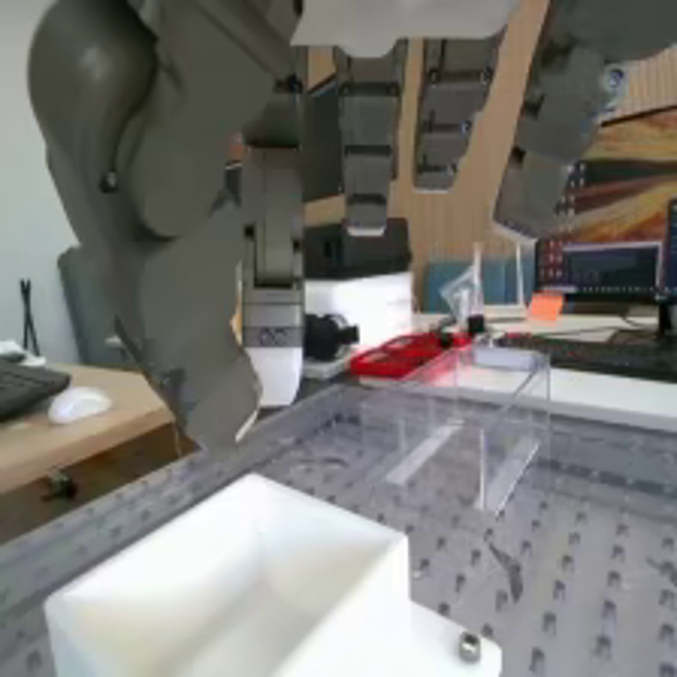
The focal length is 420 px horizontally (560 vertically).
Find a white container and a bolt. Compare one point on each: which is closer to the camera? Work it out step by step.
White container: at (261, 575), depth ≈ 22.1 cm
Bolt: at (469, 645), depth ≈ 19.9 cm
Comparison: 19.9 < 22.1
Closer to the camera: bolt
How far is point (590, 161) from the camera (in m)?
0.97
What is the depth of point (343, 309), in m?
1.20
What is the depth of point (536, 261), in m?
1.06
